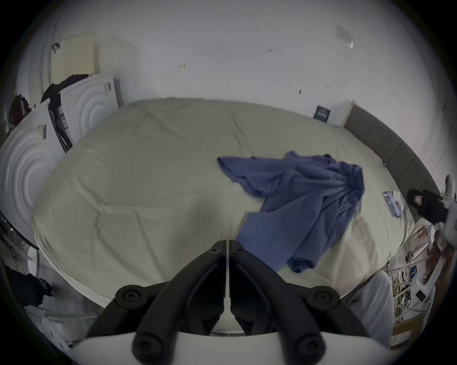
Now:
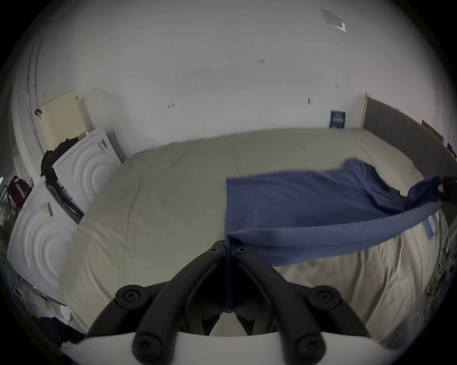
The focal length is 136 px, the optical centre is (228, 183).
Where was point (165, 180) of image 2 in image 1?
[169, 114]
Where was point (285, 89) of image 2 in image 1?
[282, 77]
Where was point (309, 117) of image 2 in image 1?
[297, 105]
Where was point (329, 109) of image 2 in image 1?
[316, 103]
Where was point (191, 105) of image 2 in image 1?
[199, 69]
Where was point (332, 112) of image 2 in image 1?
[318, 107]
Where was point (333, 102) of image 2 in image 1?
[321, 99]
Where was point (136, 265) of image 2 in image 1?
[136, 161]
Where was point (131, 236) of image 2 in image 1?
[133, 143]
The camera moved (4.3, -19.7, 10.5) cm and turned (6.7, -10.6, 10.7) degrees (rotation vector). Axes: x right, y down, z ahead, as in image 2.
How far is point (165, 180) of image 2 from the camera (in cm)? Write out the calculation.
In image 1: (169, 114)
Lens distortion: too large to triangulate
Estimated depth: about 52.9 cm
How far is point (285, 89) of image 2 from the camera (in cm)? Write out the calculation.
In image 1: (282, 77)
Lens distortion: too large to triangulate
Estimated depth: about 71.7 cm
